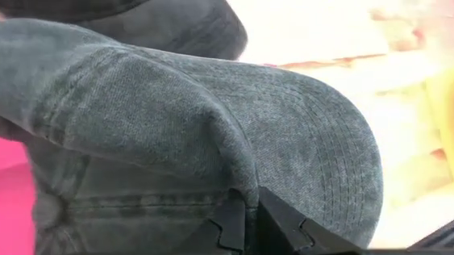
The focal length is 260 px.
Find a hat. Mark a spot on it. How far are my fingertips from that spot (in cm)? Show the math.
Where the fingertips would meet: at (244, 193), depth ≈ 11.0 cm
Hat: at (152, 128), depth ≈ 9.9 cm
Forward = object depth − fingertip depth = 9.9 − 11.0 = -1.1 cm
Right of the fingertips ≈ -3.6 cm
Down from the fingertips ≈ -2.6 cm
Straight-line distance = √(forward² + right² + down²) = √((-1.1)² + (-3.6)² + (-2.6)²) = 4.6 cm
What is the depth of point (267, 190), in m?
0.099
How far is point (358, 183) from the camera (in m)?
0.126
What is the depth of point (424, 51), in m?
0.376
